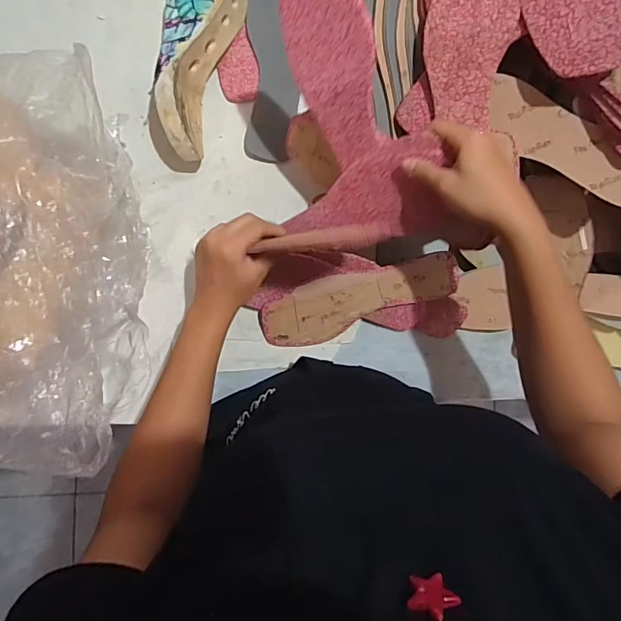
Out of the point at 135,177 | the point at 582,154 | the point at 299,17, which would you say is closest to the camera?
the point at 299,17

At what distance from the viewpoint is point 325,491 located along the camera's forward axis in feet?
1.562

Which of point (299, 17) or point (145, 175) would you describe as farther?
point (145, 175)

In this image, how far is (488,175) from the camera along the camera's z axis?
0.354 metres

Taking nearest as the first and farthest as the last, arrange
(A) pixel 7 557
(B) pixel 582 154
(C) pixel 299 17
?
(C) pixel 299 17, (B) pixel 582 154, (A) pixel 7 557

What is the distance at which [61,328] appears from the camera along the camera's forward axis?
1.375 feet

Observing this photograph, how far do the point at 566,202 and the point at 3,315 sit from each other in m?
0.590

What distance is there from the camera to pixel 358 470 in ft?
1.586

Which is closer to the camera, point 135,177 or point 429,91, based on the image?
point 429,91

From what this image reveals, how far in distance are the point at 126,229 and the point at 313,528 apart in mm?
362

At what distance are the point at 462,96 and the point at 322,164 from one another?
16.3cm

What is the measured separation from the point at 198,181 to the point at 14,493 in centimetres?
123.5

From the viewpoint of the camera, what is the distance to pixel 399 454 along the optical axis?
1.586 feet

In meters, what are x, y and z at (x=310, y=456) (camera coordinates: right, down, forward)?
(0.002, 0.146, 0.485)

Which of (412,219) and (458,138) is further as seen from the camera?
(412,219)

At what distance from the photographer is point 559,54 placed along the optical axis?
371 millimetres

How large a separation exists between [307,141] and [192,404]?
296 mm

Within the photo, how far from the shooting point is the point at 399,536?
453mm

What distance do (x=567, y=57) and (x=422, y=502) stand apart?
1.452ft

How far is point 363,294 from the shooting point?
527 mm

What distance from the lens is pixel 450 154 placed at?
1.220 ft

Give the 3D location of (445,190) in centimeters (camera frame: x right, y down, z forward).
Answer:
(11.6, -10.4, 36.3)

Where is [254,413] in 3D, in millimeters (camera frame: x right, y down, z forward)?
(-56, 102, 481)
